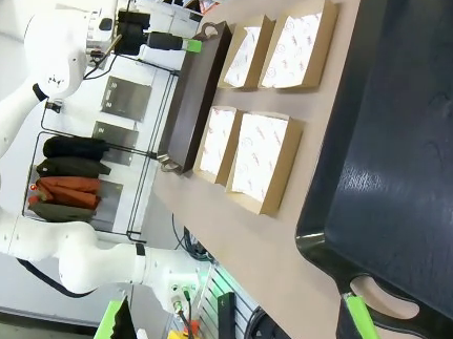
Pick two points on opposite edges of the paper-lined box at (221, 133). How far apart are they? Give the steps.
True span ≈ 14.8 cm
Endpoints: (208, 181), (229, 107)
Span in pixels = √((229 - 208)² + (181 - 107)²) = 77 px
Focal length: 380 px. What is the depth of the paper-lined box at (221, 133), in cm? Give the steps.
Distance = focal length × true span / span in pixels = 380 × 14.8 / 77 = 73.0 cm
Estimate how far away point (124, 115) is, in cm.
409.5
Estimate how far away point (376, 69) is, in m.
0.398
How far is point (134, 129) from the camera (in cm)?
418.1
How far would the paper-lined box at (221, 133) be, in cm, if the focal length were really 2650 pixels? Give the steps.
Distance = focal length × true span / span in pixels = 2650 × 14.8 / 77 = 509.4 cm
